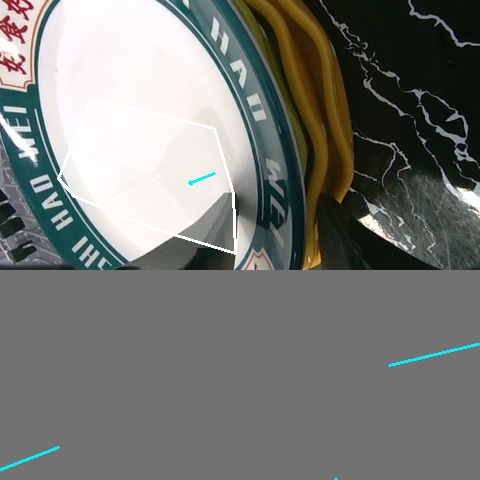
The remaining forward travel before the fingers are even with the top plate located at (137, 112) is 4.4 cm.
